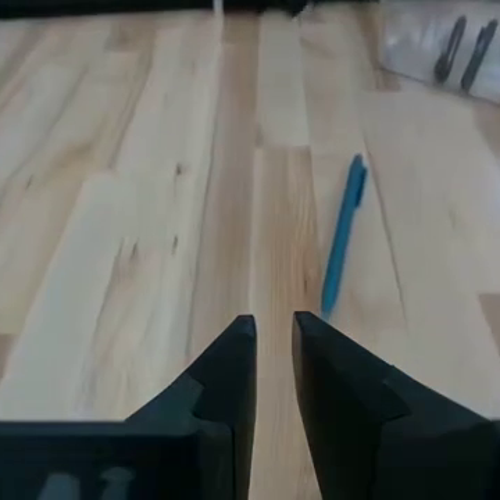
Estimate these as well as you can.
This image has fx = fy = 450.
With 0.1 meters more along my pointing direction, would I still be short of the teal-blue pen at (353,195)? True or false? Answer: True
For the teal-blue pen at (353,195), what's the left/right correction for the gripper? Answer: Right by 3.0 inches
